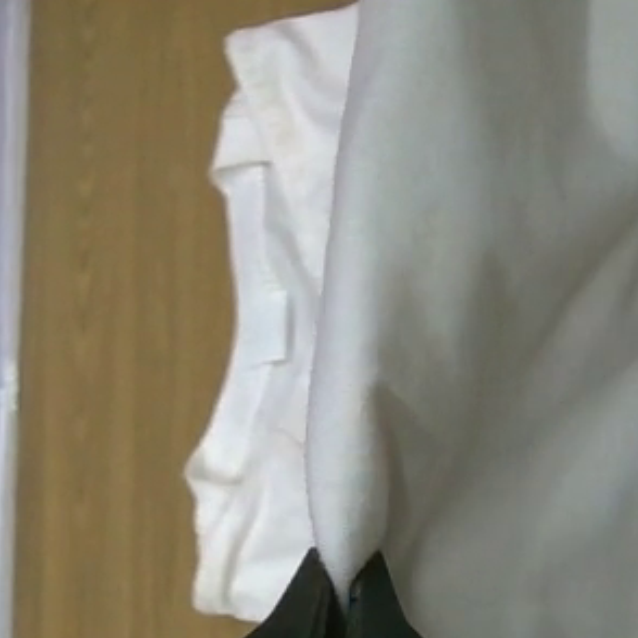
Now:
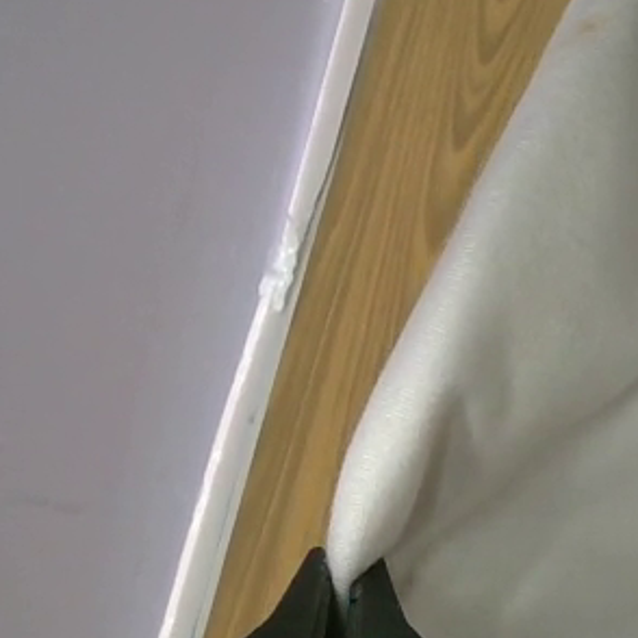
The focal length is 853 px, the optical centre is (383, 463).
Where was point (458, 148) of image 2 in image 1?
[85, 272]
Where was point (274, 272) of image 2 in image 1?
[3, 384]
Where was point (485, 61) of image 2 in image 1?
[87, 217]
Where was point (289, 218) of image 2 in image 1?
[4, 344]
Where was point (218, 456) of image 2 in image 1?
out of view
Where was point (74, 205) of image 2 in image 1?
out of view
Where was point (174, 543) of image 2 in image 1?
out of view
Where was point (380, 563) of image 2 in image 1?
on the gripper
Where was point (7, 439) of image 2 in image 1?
out of view
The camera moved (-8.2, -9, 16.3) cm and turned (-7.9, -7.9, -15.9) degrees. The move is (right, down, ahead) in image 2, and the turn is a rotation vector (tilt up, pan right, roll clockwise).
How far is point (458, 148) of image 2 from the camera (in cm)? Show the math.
Same point in image 1: (85, 272)
Lens distortion: small
With the camera's turn undone = (85, 272) rotated by (7.9, 7.9, 15.9) degrees = (280, 93)
Disparity in x = 280 - 458 = -178 px
Pixels from centre = 280 - 383 = -103 px
Depth = (focal length × move right - pixels from centre × move ahead) / disparity = (853 × (-8.2) - (-103) × 16.3) / (-178) = (-6994.6 - (-1678.9)) / (-178) = -5315.7 / (-178) = 29.9 cm
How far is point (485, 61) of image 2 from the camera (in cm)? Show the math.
Same point in image 1: (87, 217)
Lens distortion: small
With the camera's turn undone = (87, 217) rotated by (7.9, 7.9, 15.9) degrees = (295, 36)
Disparity in x = 295 - 485 = -190 px
Pixels from centre = 295 - 383 = -88 px
Depth = (focal length × move right - pixels from centre × move ahead) / disparity = (853 × (-8.2) - (-88) × 16.3) / (-190) = (-6994.6 - (-1434.4)) / (-190) = -5560.2 / (-190) = 29.3 cm
